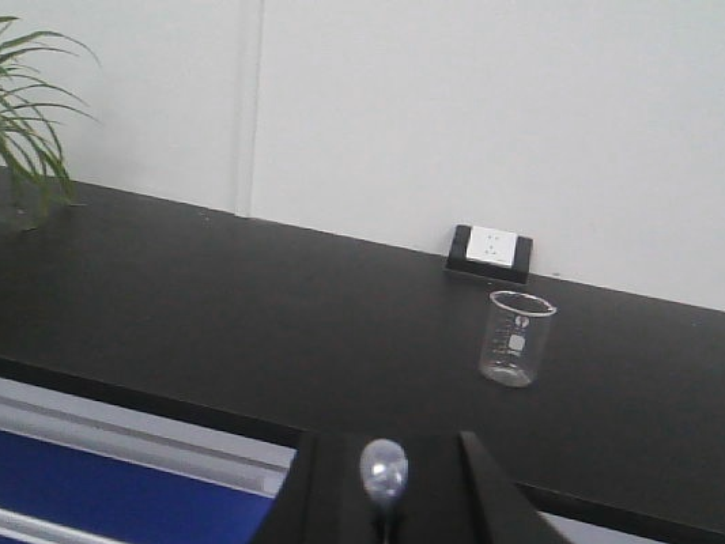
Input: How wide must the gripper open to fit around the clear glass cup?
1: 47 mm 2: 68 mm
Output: 2
